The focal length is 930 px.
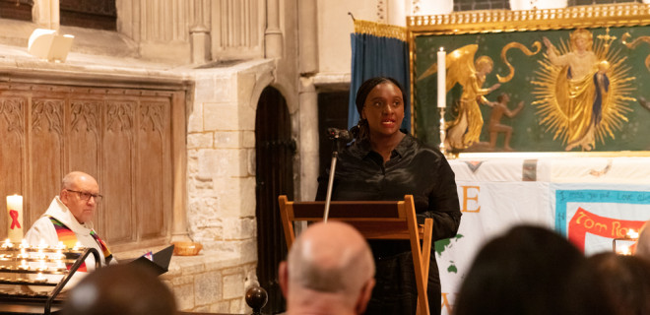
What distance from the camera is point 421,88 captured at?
303 inches

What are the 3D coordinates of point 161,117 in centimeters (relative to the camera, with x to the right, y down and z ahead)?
(-136, -33, 778)

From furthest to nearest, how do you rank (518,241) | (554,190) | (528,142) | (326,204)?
(528,142)
(554,190)
(326,204)
(518,241)

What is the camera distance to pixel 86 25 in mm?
7742

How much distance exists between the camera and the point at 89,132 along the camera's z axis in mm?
7133

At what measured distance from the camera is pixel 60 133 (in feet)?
22.6

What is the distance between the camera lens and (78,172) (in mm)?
5090

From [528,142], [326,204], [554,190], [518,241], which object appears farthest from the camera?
[528,142]

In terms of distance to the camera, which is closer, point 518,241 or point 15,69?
point 518,241

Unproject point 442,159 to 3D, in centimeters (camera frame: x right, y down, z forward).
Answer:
(45, 1, 354)

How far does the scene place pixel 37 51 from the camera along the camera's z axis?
21.7 ft

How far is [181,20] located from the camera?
8.23 metres

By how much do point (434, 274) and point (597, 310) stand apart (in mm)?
2139

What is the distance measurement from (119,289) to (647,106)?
6654 millimetres

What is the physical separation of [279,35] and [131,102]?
5.32 ft

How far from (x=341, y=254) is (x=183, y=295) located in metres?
5.79

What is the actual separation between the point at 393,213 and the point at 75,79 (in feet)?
14.4

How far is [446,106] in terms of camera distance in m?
7.70

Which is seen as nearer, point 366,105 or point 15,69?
point 366,105

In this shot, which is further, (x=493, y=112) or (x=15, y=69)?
(x=493, y=112)

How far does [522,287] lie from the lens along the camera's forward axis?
1323 mm

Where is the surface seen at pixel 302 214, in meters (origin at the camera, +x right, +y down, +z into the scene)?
(-0.08, 0.20, 3.32)

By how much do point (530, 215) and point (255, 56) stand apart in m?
3.11
